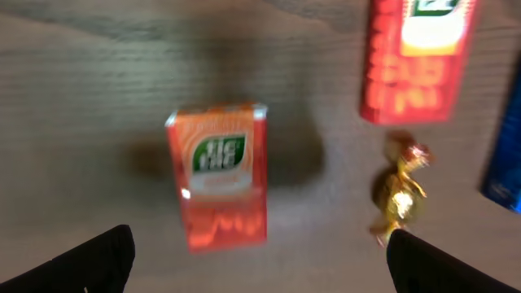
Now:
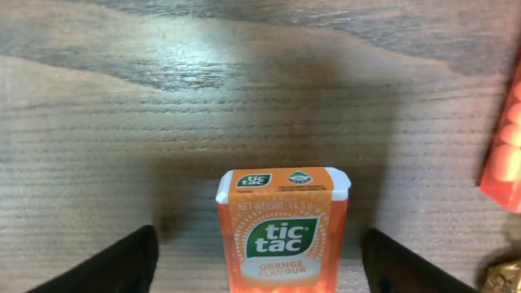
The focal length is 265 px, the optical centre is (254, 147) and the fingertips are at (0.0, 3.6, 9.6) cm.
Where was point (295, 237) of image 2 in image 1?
[229, 152]
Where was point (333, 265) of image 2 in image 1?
[262, 174]
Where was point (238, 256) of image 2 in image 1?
[186, 172]
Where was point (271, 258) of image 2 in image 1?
[213, 173]
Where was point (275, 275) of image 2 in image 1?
[217, 187]
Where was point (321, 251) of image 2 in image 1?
[251, 163]
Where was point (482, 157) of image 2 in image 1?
[360, 94]
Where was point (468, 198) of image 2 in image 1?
[357, 127]
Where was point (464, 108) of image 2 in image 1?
[343, 57]
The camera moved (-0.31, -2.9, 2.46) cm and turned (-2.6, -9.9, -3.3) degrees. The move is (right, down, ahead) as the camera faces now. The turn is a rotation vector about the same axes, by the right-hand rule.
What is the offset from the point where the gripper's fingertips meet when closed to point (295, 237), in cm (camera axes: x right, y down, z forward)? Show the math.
In image 1: (229, 152)
Lens distortion: small
Without the rotation = (229, 152) rotated by (2.6, 9.9, 3.3) degrees = (275, 140)
Parallax in y = 140 − 237 = -97 px
Pixels from centre = 140 − 147 = -7 px
Depth = (focal length × move down − pixels from centre × move ahead) / parallax = (265 × (-2.9) − (-7) × 2.46) / (-97) = (-768.5 − (-17.22)) / (-97) = -751.28 / (-97) = 7.7 cm
Right of the camera = (x − centre x) × depth / focal length = (295 − 254) × 7.7 / 265 = 1.2 cm
Down from the camera = (y − centre y) × depth / focal length = (237 − 147) × 7.7 / 265 = 2.6 cm
Offset = (right, down, depth) − fingertips = (1.2, 2.6, 7.7) − (0.0, 3.6, 9.6) = (1.2, -1.0, -1.9) cm
If I closed now, would that point be between the fingertips? maybe
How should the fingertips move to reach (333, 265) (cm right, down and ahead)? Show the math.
In image 1: (262, 174)
Lens distortion: small
Without the rotation = (262, 174) rotated by (2.6, 9.9, 3.3) degrees = (307, 164)
Parallax in y = 164 − 265 = -101 px
Pixels from centre = 164 − 147 = 17 px
Depth = (focal length × move down − pixels from centre × move ahead) / parallax = (265 × (-2.9) − 17 × 2.46) / (-101) = (-768.5 − 41.82) / (-101) = -810.32 / (-101) = 8.0 cm
Right of the camera = (x − centre x) × depth / focal length = (333 − 254) × 8.0 / 265 = 2.4 cm
Down from the camera = (y − centre y) × depth / focal length = (265 − 147) × 8.0 / 265 = 3.6 cm
Offset = (right, down, depth) − fingertips = (2.4, 3.6, 8.0) − (0.0, 3.6, 9.6) = (2.4, 0.0, -1.6) cm
If I closed now, would that point be between the fingertips? maybe
